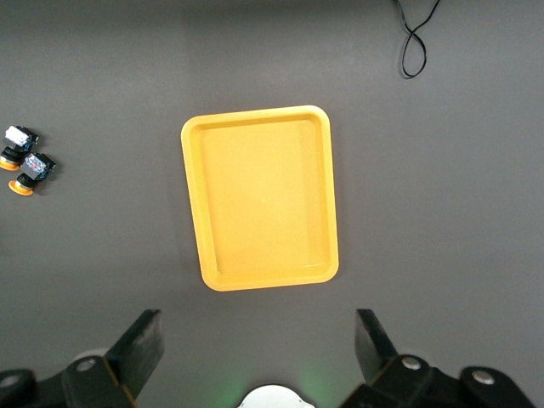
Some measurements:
### what depth is the point at (121, 359) at
[m] Leave out the unit.
0.115

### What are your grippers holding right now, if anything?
Nothing visible

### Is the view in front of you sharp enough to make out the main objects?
Yes, it's fairly clear

### Camera-to-yellow tray at (258, 195) range? [m] Leave out the unit.
0.633

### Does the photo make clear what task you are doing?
No, no clear task is visible

### Give the depth of the point at (54, 121) relative to the camera. [m] Leave out the unit.
0.614

### I'd like the distance from the camera to the point at (303, 275). [m] Leave out the unit.
0.648

